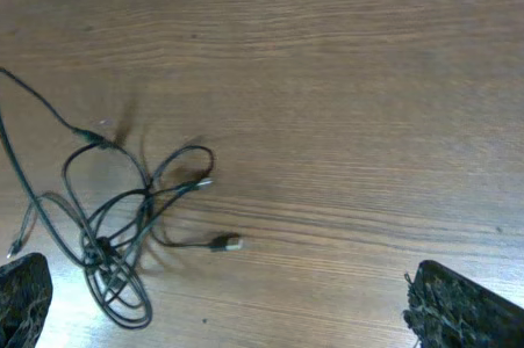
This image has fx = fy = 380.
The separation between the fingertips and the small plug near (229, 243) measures 27.9 centimetres.
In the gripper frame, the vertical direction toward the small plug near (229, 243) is down.
